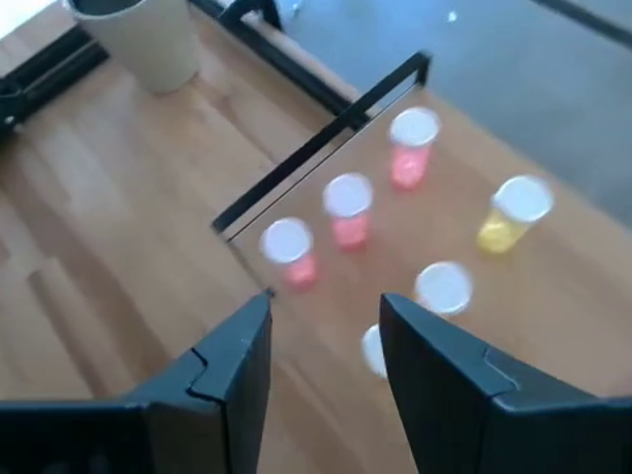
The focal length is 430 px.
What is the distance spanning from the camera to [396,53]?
1682 millimetres

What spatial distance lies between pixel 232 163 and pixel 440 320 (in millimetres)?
464

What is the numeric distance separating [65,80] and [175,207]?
0.292 m

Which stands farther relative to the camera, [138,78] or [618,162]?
[618,162]

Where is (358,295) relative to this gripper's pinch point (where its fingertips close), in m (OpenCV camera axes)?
(0.024, 0.021, 0.180)

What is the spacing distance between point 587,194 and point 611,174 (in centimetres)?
10.6

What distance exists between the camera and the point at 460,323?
0.277 meters

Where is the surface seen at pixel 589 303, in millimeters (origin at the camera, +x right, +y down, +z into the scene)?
(169, 41, 273)

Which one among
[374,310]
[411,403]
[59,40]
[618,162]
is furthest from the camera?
[618,162]

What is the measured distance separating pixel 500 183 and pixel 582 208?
0.056 m

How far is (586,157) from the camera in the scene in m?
1.435

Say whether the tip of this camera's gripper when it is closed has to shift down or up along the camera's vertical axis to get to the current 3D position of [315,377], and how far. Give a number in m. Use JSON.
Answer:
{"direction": "down", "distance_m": 0.119}

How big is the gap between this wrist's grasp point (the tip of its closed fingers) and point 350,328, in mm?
179

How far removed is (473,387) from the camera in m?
0.065

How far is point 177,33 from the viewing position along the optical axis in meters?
0.511

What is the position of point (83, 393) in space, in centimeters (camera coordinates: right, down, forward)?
(-24.4, 16.4, 43.1)

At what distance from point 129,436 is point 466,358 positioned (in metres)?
0.056

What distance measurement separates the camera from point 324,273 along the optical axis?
11.75 inches

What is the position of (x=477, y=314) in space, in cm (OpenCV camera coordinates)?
(10.2, 4.9, 27.8)

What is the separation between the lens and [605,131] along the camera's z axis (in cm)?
146.2

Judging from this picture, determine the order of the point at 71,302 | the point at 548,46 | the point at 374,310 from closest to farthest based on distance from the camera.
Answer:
the point at 374,310 < the point at 71,302 < the point at 548,46

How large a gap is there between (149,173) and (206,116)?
0.105 metres

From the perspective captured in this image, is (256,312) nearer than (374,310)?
Yes

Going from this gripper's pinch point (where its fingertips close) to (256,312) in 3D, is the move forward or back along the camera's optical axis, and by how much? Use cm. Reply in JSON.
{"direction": "back", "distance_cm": 1.9}

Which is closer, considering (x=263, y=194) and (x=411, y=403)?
(x=411, y=403)

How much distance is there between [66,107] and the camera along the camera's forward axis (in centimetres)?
59.0

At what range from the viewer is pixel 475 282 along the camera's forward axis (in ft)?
0.940
